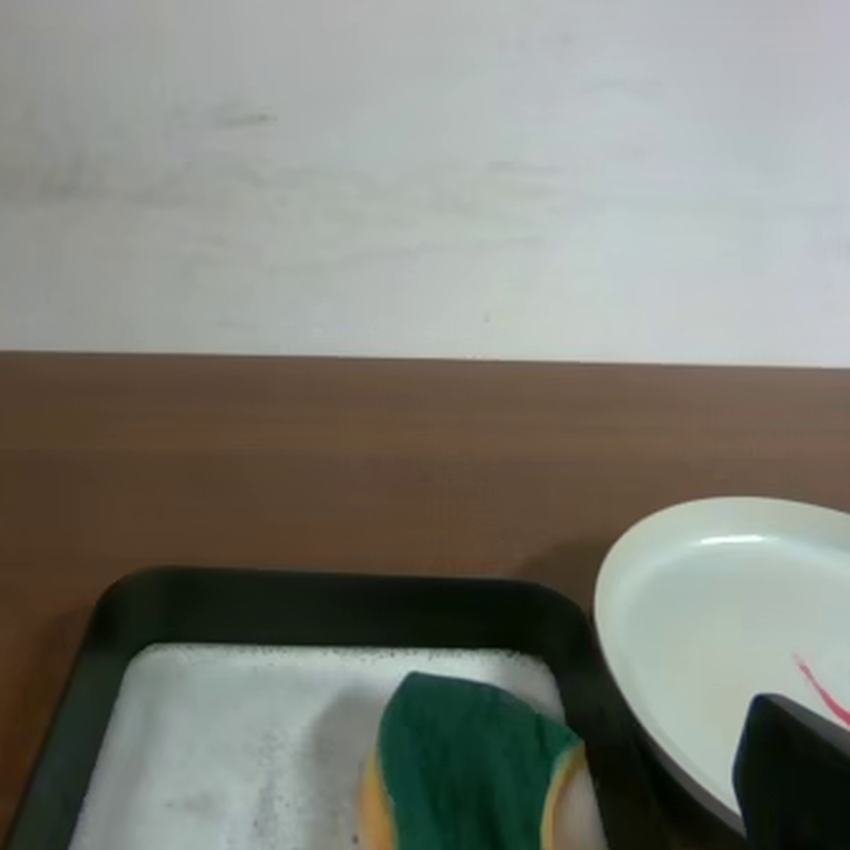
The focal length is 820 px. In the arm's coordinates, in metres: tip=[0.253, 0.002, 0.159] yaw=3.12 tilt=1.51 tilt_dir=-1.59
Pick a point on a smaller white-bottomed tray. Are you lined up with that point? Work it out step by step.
Smaller white-bottomed tray: pixel (213, 732)
Spot straight below the gripper: below the image
Offset right in the image: about -0.040 m
Offset up in the image: about 0.149 m
Image right, in the arm's axes = (cos(yaw), sin(yaw)) = (cos(3.12), sin(3.12)) = (-1.000, 0.022)
Image up, in the arm's axes = (-sin(yaw), cos(yaw)) = (-0.022, -1.000)
Move = offset right * image right + offset up * image up = -0.040 * (-1.000, 0.022) + 0.149 * (-0.022, -1.000) = (0.037, -0.150) m
Target = tip + move = (0.253, 0.002) + (0.037, -0.150) = (0.290, -0.148) m
Length of the move = sqrt(0.037^2 + (-0.150)^2) = 0.154 m
Lined up (within 0.02 m)? 0.154 >= 0.02, so no
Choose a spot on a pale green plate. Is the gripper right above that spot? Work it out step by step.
Pale green plate: pixel (843, 662)
Spot straight below the gripper: below the image
Offset right in the image: about 0.216 m
Offset up in the image: about 0.188 m
Image right, in the arm's axes = (cos(yaw), sin(yaw)) = (cos(3.12), sin(3.12)) = (-1.000, 0.022)
Image up, in the arm's axes = (-sin(yaw), cos(yaw)) = (-0.022, -1.000)
Move = offset right * image right + offset up * image up = 0.216 * (-1.000, 0.022) + 0.188 * (-0.022, -1.000) = (-0.220, -0.183) m
Target = tip + move = (0.253, 0.002) + (-0.220, -0.183) = (0.033, -0.181) m
Length of the move = sqrt((-0.220)^2 + (-0.183)^2) = 0.286 m
Lined up (within 0.02 m)? 0.286 >= 0.02, so no
